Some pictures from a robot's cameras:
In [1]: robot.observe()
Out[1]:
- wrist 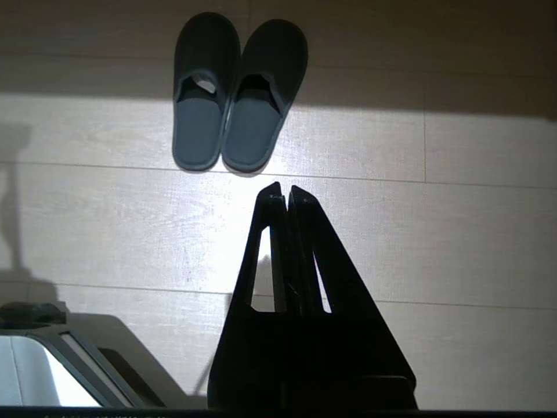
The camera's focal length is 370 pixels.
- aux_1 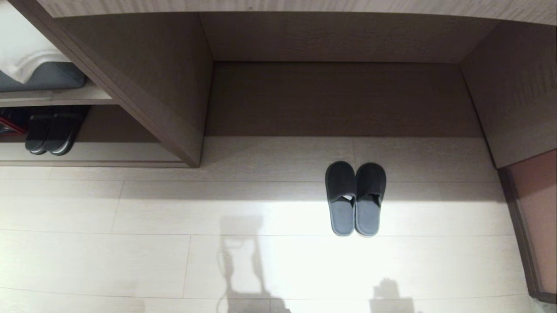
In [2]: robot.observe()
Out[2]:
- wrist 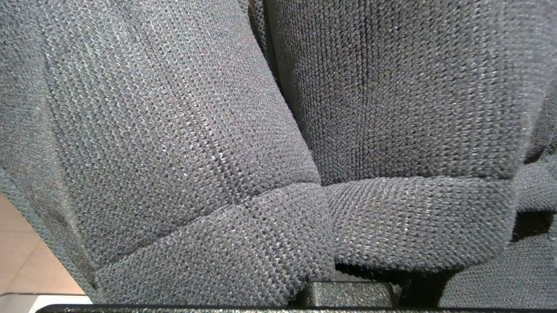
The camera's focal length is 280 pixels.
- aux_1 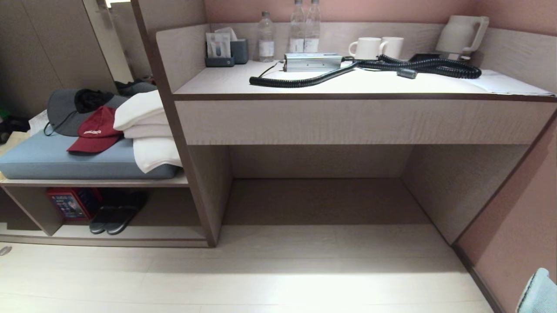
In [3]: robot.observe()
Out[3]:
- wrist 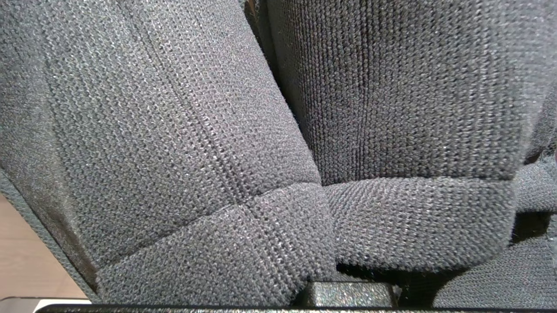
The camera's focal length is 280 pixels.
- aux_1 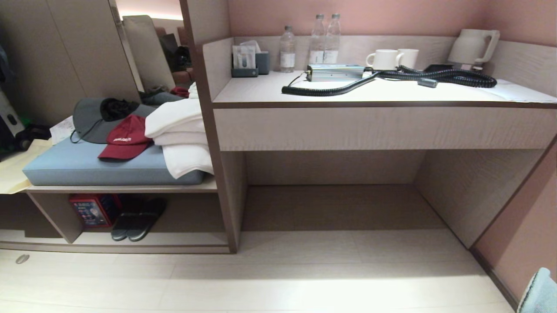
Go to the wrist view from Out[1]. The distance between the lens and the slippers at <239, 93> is 62.2 cm.
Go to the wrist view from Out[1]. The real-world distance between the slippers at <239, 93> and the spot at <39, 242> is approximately 40.8 cm.
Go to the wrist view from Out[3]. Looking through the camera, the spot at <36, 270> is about 72.3 cm away.
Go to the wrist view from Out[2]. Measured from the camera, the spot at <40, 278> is 69.3 cm away.
